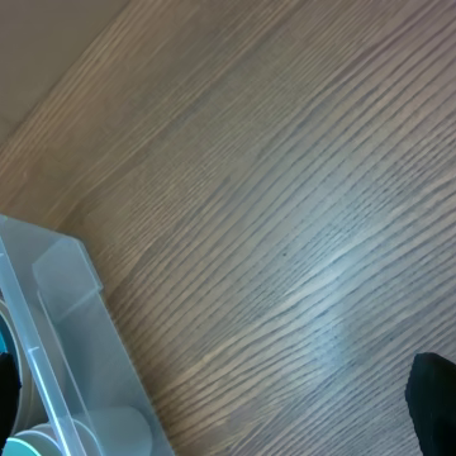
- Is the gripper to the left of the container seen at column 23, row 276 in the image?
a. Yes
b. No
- b
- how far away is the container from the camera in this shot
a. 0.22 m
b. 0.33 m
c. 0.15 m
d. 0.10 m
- b
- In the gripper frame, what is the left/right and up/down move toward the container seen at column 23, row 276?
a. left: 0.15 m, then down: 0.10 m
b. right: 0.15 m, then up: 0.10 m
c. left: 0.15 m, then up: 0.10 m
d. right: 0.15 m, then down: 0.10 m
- a
